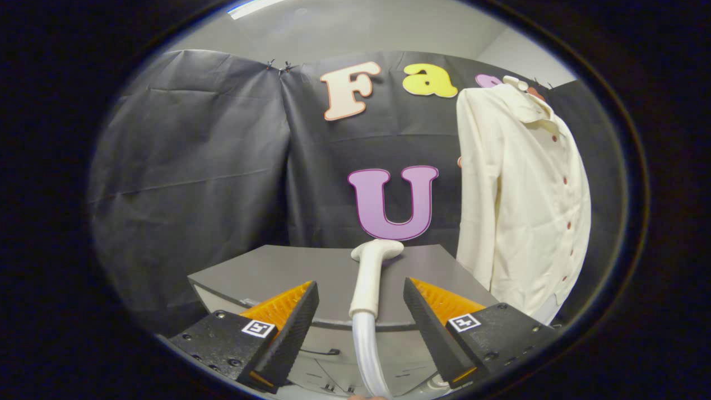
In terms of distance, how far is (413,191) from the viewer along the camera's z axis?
25.58 inches

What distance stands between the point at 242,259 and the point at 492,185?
55.4 cm

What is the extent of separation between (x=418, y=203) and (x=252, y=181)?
590 mm

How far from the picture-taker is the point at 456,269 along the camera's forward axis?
0.28 metres

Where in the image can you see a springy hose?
(367, 357)

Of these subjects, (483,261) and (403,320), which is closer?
(403,320)

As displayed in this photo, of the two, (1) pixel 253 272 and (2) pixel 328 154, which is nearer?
(1) pixel 253 272

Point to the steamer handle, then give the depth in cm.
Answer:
[368, 280], 22.1 cm

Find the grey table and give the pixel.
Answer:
(267, 273)

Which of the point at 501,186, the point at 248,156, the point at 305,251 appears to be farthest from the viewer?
the point at 248,156

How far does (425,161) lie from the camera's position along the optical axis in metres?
0.63

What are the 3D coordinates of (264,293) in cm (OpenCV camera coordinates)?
(-14.9, 16.9, 23.2)

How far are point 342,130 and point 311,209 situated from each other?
37.9cm

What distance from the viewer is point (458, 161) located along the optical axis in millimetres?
601

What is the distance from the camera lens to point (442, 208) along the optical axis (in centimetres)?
63.2

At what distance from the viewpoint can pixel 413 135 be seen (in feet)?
2.07

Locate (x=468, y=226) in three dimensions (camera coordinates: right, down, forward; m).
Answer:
(0.207, 0.053, 0.288)

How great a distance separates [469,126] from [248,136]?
26.36 inches

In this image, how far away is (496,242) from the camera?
0.22m

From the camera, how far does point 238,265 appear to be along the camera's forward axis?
1.091ft

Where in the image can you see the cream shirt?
(519, 205)
